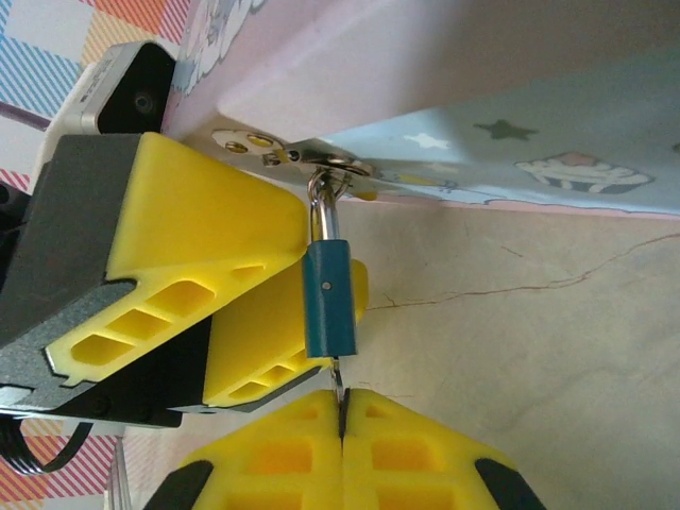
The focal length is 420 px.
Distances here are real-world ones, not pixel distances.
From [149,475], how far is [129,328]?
374 mm

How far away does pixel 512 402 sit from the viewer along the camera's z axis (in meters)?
0.093

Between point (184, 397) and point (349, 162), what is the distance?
0.092m

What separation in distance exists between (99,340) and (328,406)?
52 mm

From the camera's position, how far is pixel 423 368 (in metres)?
0.118

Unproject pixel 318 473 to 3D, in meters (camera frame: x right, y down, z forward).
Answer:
(-0.002, 0.032, 0.061)

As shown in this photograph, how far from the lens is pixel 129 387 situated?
0.126m

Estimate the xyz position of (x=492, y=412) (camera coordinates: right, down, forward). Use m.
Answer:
(0.037, 0.036, 0.097)

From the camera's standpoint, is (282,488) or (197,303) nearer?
(282,488)

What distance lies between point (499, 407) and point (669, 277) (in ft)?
0.144

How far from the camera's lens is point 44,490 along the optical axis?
0.577 metres

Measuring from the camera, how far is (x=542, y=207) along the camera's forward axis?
0.093 metres

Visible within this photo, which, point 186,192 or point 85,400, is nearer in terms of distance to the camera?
point 186,192

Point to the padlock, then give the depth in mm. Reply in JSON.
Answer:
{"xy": [328, 300], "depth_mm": 86}

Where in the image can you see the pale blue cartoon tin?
[511, 159]

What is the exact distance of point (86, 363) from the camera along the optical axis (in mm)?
89

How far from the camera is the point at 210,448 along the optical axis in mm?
68

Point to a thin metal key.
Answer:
(338, 378)

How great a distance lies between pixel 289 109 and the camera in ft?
0.214

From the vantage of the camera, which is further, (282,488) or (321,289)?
(321,289)
